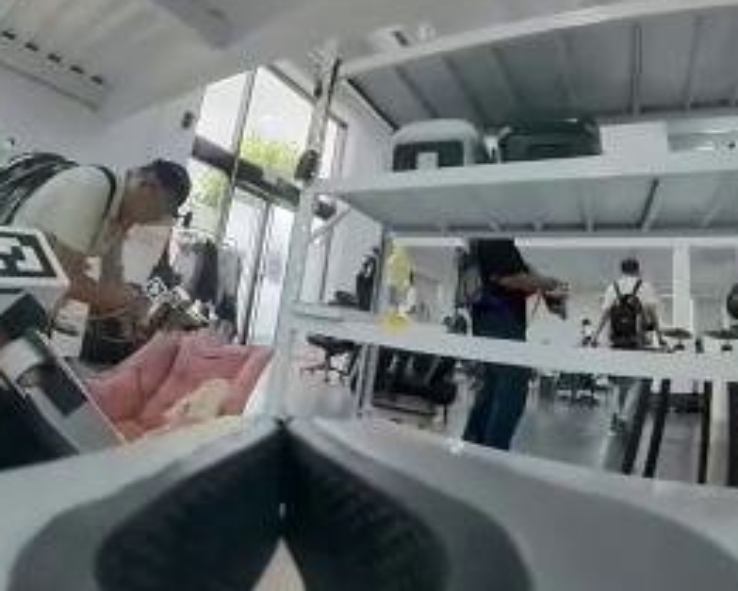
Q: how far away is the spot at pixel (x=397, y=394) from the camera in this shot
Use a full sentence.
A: The spot at pixel (x=397, y=394) lies at roughly 2.38 m from the camera.
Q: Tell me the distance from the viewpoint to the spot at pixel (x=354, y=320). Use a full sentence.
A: The spot at pixel (x=354, y=320) lies at roughly 1.25 m from the camera.
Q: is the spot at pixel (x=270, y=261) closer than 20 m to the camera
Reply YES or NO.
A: YES
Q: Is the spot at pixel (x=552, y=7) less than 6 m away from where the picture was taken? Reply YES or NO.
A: YES
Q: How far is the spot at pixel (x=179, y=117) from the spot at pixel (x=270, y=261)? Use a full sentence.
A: Going straight from the spot at pixel (x=179, y=117) to the spot at pixel (x=270, y=261) covers 3.13 m.
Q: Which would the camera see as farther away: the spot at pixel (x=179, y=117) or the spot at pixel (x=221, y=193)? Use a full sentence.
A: Of the spot at pixel (x=179, y=117) and the spot at pixel (x=221, y=193), the one with the larger depth is the spot at pixel (x=221, y=193).
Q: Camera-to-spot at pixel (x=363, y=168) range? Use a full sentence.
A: From the lens, the spot at pixel (x=363, y=168) is about 7.66 m away.
